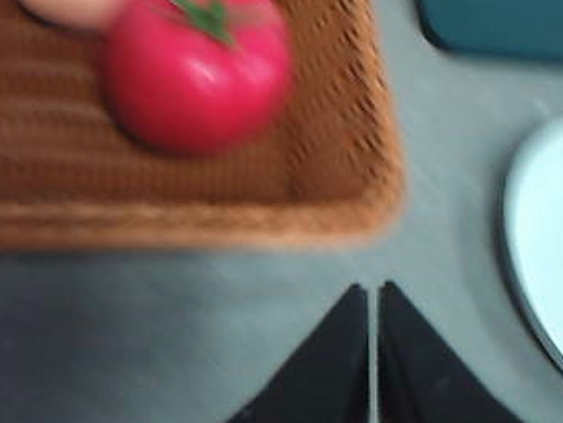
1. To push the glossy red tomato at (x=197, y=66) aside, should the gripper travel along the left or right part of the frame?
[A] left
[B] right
[A]
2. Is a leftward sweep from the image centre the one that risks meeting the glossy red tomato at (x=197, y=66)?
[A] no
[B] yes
[B]
